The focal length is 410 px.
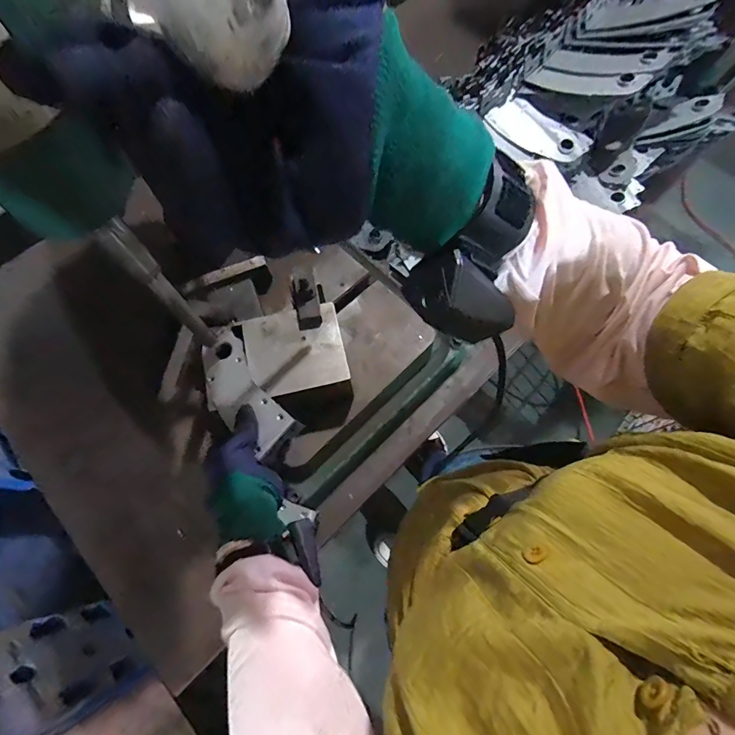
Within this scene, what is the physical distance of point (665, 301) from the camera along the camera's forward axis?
0.844 ft

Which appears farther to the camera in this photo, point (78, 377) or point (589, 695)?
point (78, 377)

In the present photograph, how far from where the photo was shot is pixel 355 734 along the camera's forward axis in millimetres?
313

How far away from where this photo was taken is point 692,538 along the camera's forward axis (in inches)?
7.47

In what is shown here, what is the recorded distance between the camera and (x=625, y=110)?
28.70 inches

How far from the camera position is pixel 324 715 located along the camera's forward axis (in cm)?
31.6

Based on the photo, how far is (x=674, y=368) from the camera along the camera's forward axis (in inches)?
9.82

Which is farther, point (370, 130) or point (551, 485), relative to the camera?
point (551, 485)

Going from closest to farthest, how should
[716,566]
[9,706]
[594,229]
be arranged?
1. [716,566]
2. [594,229]
3. [9,706]

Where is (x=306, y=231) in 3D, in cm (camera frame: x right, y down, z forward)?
(-2.7, -6.2, 18.5)

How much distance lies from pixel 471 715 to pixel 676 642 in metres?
0.10

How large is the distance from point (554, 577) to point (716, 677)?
70 mm

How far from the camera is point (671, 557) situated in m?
0.19

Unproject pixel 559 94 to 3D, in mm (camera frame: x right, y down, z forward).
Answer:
(320, -455, 680)

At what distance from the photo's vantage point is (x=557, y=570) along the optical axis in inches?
8.47

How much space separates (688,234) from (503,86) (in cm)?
158.9

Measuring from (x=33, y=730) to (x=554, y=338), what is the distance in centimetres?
78.6

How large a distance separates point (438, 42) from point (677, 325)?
1.08 metres

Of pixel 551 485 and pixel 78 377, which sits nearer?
pixel 551 485

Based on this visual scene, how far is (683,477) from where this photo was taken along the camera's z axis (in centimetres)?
21.9

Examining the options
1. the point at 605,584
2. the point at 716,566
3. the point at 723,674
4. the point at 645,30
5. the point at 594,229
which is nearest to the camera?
the point at 723,674

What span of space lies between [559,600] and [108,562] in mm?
623

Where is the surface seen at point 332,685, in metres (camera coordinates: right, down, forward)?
(-0.028, 0.261, 0.335)
